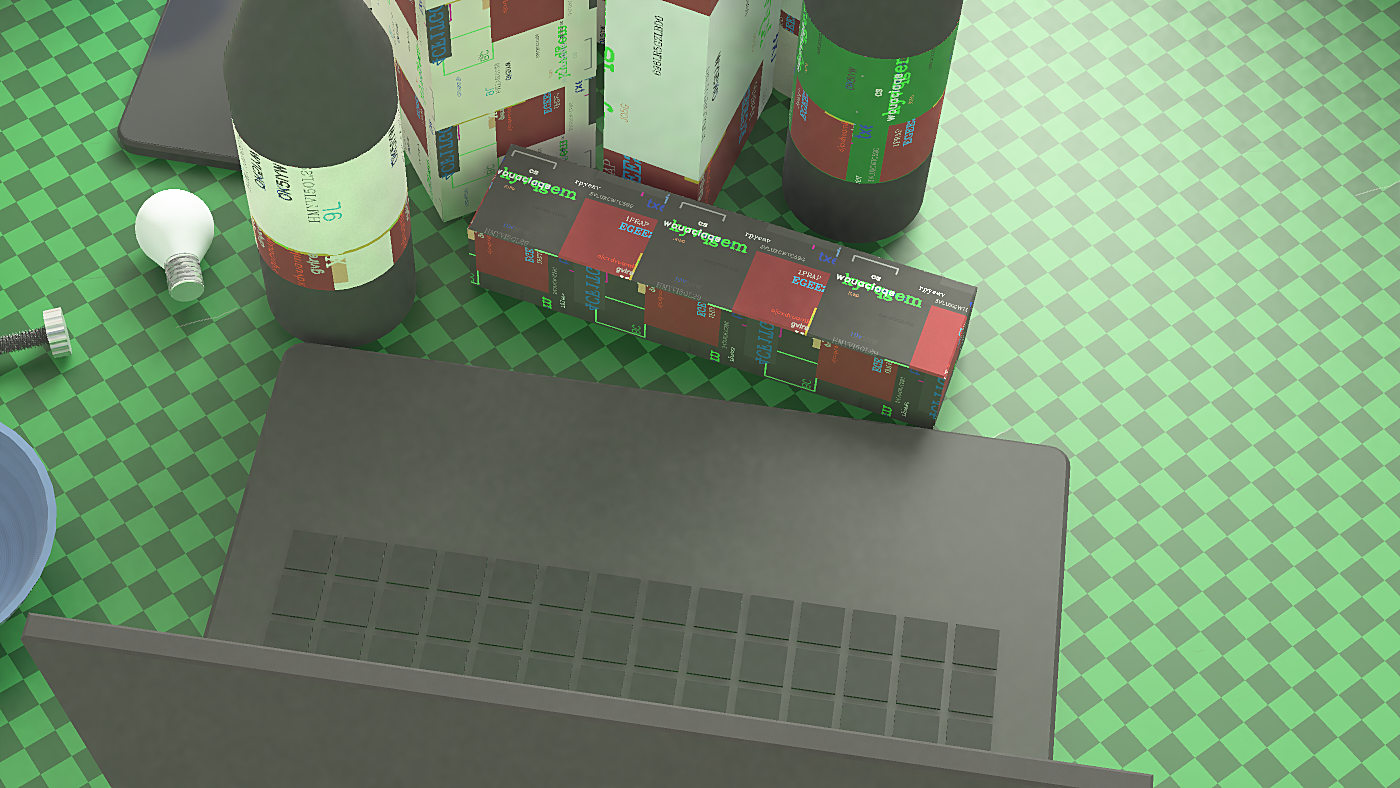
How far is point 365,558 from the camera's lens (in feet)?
2.826

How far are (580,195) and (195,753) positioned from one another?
0.307 meters

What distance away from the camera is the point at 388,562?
0.862m

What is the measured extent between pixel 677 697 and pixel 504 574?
80 mm

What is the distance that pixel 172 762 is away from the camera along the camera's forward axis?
715 millimetres

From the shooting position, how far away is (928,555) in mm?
873

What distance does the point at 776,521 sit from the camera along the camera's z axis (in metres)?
0.879

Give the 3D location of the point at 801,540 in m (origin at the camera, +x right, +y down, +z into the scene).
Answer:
(0.038, 0.055, 0.875)

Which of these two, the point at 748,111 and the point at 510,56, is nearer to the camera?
the point at 510,56

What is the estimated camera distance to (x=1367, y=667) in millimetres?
869

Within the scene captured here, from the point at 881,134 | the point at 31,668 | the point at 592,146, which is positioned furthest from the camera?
the point at 592,146

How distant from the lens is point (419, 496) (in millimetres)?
878

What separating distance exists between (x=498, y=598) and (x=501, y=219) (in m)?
0.155

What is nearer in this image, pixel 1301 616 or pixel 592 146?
pixel 1301 616

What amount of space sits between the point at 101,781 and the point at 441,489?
16.2cm

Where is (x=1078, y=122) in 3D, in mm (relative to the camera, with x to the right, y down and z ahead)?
(163, -117, 1005)

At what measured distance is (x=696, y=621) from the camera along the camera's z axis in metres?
0.853
